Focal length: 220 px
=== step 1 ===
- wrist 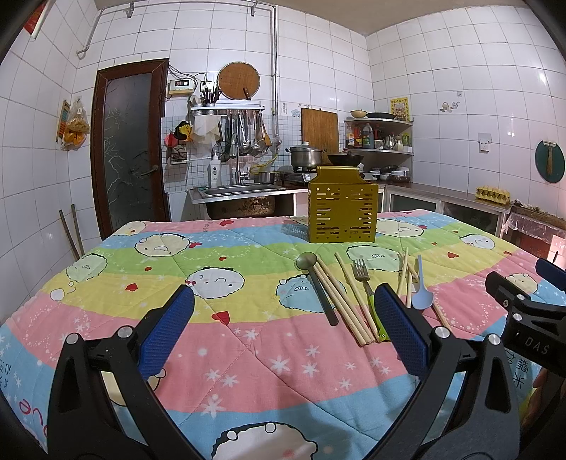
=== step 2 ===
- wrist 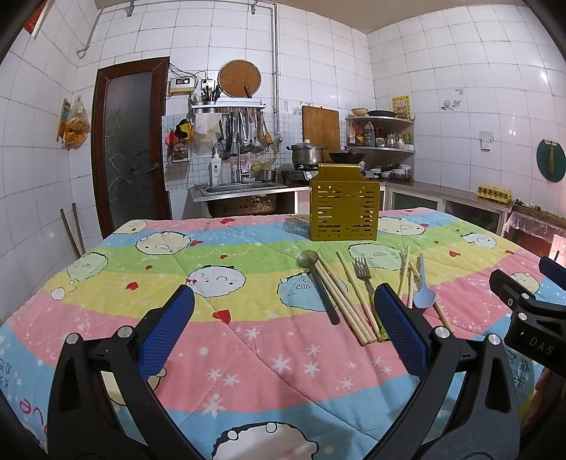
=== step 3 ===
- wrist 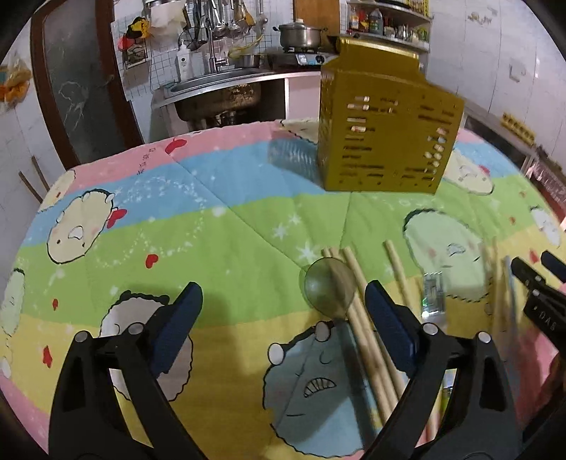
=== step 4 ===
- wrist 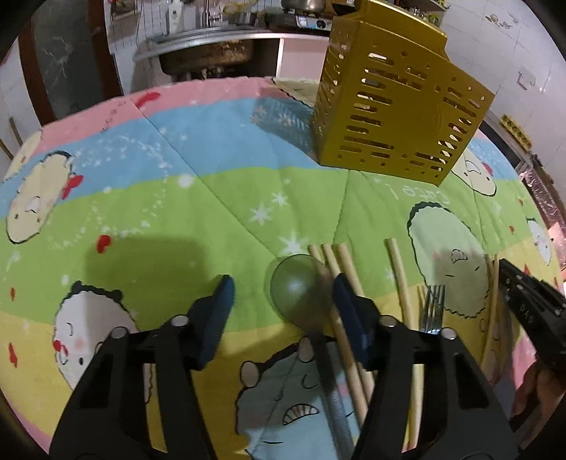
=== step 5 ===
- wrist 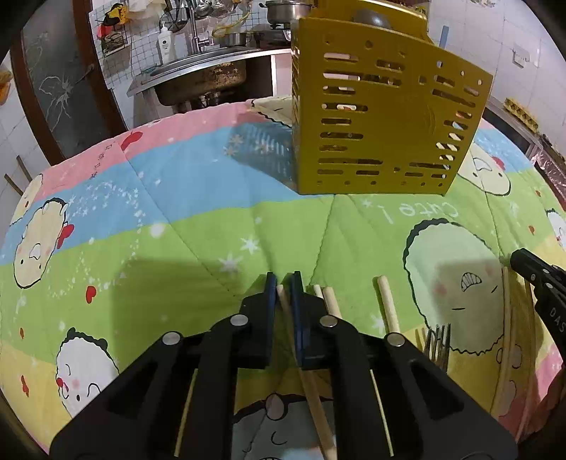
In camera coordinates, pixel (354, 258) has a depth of 134 mm.
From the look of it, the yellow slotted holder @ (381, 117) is 120 mm from the camera.
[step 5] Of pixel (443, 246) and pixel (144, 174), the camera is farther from pixel (144, 174).
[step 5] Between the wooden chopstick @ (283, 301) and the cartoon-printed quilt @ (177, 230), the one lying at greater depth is the cartoon-printed quilt.
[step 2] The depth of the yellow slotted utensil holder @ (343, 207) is 457 mm.
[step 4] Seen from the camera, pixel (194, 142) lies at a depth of 183 mm.
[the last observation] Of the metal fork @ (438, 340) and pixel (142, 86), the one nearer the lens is the metal fork @ (438, 340).
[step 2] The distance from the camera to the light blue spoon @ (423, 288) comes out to 254 mm.
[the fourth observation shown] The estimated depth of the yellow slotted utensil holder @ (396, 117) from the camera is 144 mm.
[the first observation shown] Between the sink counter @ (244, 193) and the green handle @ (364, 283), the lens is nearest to the green handle.
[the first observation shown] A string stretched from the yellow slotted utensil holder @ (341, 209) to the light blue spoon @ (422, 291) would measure 253 mm.
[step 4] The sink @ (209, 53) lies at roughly 674 mm from the camera.
